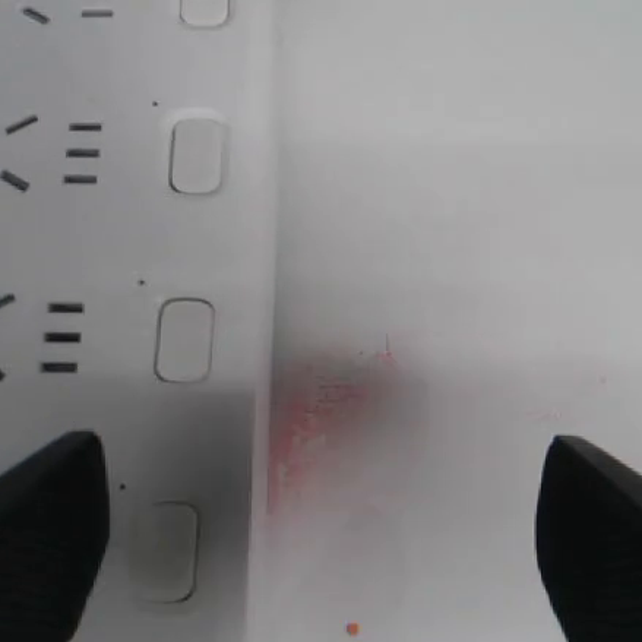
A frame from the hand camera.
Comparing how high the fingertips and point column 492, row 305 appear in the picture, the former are lower.
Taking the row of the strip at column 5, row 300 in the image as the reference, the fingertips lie below it.
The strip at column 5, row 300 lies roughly 8 cm from the fingertips.
